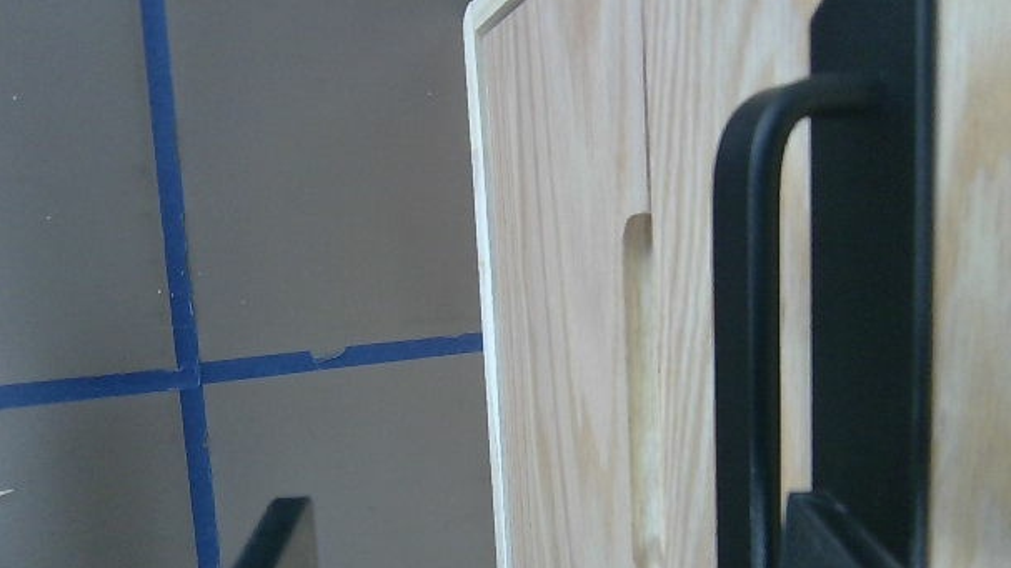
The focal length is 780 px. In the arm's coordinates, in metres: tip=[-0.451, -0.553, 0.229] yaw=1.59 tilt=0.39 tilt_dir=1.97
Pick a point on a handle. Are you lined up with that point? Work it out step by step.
Handle: at (868, 90)
Going straight down, the gripper lands at: (360, 385)
Offset right in the picture ≈ 0.057 m
Offset up in the picture ≈ 0.085 m
Picture right, in the arm's axes = (cos(yaw), sin(yaw)) = (cos(1.59), sin(1.59)) = (-0.019, 1.000)
Picture up, in the arm's axes = (-sin(yaw), cos(yaw)) = (-1.000, -0.019)
Move = offset right × picture right + offset up × picture up = 0.057 × (-0.019, 1.000) + 0.085 × (-1.000, -0.019) = (-0.086, 0.055) m
Target = tip + move = (-0.451, -0.553) + (-0.086, 0.055) = (-0.537, -0.498) m
Distance to move = √((-0.086)² + 0.055²) = 0.102 m
Lined up (within 0.02 m)? 0.102 ≥ 0.02, so no
